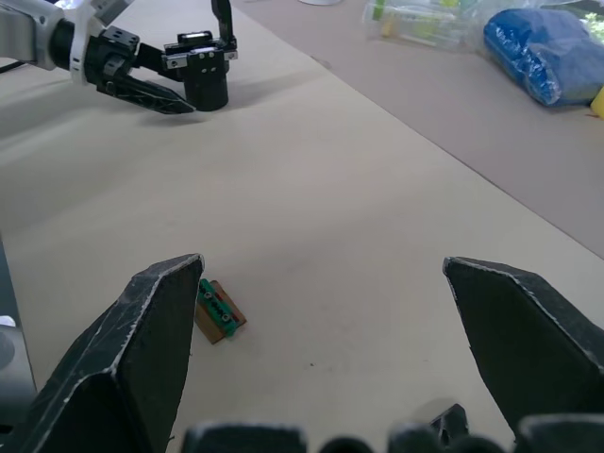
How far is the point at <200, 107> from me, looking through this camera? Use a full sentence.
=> The range from the camera to the point at <200, 107> is 39.9 cm.
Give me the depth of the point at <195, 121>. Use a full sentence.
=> The range from the camera to the point at <195, 121> is 39.2 cm.
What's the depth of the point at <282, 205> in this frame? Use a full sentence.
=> The point at <282, 205> is at a depth of 31.2 cm.
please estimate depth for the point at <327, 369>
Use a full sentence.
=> Looking through the camera, the point at <327, 369> is about 22.2 cm away.
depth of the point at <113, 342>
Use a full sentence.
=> From the look of it, the point at <113, 342> is 6.0 cm from the camera.
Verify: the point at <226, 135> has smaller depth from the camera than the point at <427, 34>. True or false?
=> true
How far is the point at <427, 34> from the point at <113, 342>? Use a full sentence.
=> The 3D distance between the point at <427, 34> and the point at <113, 342> comes to 59.7 cm.
